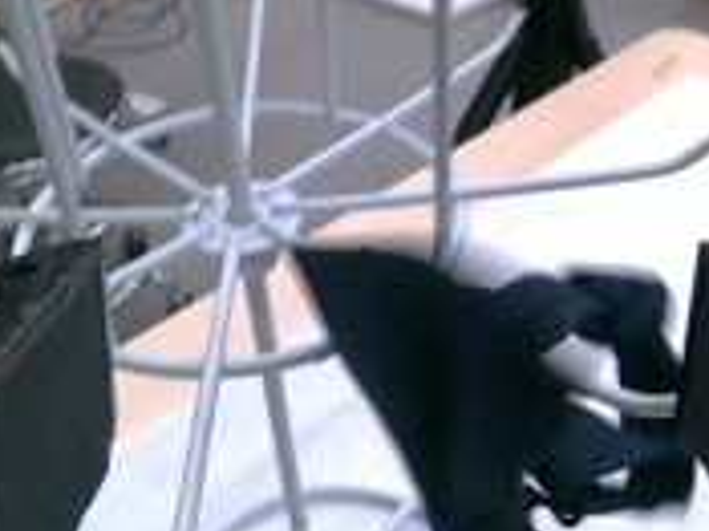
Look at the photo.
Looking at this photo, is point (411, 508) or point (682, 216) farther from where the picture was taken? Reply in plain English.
Point (682, 216).
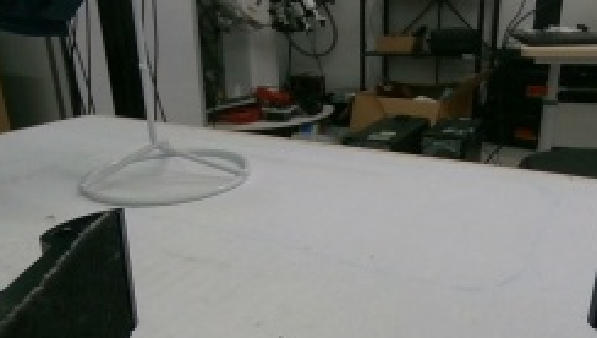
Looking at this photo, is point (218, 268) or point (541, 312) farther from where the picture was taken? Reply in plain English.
Point (218, 268).
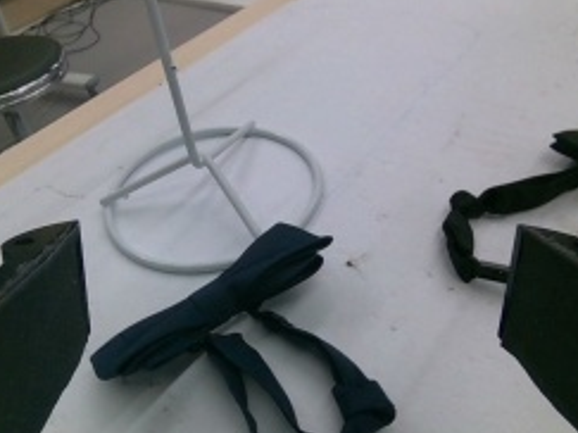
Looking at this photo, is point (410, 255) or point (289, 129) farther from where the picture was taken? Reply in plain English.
Point (289, 129).
